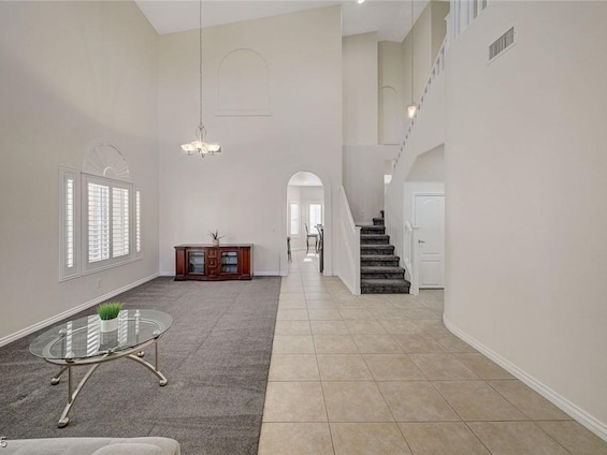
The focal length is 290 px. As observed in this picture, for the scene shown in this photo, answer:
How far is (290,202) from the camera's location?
1276 centimetres

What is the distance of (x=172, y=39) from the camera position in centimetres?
696

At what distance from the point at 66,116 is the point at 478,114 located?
213 inches

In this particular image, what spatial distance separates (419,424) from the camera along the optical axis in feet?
6.86

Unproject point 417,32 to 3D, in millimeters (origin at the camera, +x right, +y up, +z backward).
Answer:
(3283, 5664, -8501)

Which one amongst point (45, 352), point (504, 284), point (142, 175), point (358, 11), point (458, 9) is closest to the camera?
point (45, 352)

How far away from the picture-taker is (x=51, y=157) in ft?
12.2

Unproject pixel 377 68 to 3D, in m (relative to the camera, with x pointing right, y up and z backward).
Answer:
(2.28, 4.96, -9.04)

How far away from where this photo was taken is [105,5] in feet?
15.8

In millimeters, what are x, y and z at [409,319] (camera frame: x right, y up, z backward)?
(1538, -1339, -4261)

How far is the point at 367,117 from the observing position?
8493 millimetres

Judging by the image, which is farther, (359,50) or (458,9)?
(359,50)

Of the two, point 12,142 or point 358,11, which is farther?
point 358,11

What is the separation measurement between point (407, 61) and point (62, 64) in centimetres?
894

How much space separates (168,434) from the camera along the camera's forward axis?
189 cm

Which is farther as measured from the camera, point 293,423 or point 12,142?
point 12,142

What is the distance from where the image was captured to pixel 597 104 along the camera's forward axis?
2047 mm

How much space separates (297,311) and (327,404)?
227 cm

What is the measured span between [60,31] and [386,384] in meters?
5.98

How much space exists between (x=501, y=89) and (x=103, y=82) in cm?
583

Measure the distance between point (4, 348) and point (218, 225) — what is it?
14.7 feet

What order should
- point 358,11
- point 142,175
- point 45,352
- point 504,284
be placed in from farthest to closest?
point 358,11, point 142,175, point 504,284, point 45,352

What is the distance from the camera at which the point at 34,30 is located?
136 inches
